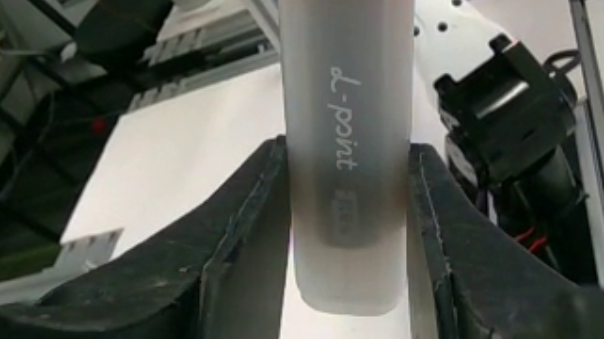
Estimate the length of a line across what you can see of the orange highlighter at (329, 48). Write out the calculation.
True size ≈ 2.3 cm
Edge pixels: (281, 48), (411, 48)
Size in pixels = 411 - 281 = 130 px
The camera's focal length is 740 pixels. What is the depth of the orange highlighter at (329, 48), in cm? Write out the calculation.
Depth = focal length × true size / size in pixels = 740 × 2.3 / 130 = 13.1 cm
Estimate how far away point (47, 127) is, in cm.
278.3
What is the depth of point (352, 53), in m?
0.126
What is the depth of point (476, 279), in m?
0.080
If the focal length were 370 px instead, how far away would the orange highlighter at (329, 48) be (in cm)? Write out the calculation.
Depth = focal length × true size / size in pixels = 370 × 2.3 / 130 = 6.5 cm
